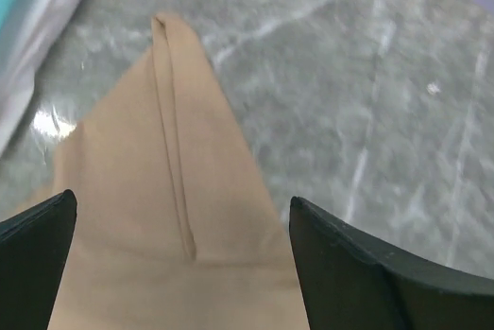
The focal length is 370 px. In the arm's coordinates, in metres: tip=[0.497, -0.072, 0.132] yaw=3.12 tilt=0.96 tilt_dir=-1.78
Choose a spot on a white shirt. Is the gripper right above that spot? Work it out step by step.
White shirt: at (38, 54)
Where the gripper would land: (146, 193)
Error right in the image: about -0.071 m
Error up in the image: about 0.085 m
Image right, in the arm's axes = (cos(yaw), sin(yaw)) = (cos(3.12), sin(3.12)) = (-1.000, 0.022)
Image up, in the arm's axes = (-sin(yaw), cos(yaw)) = (-0.022, -1.000)
Move = error right * image right + error up * image up = -0.071 * (-1.000, 0.022) + 0.085 * (-0.022, -1.000) = (0.069, -0.087) m
Target = tip + move = (0.497, -0.072) + (0.069, -0.087) = (0.566, -0.159) m
Distance to move = sqrt(0.069^2 + (-0.087)^2) = 0.111 m
Lined up (within 0.02 m)? 0.111 >= 0.02, so no
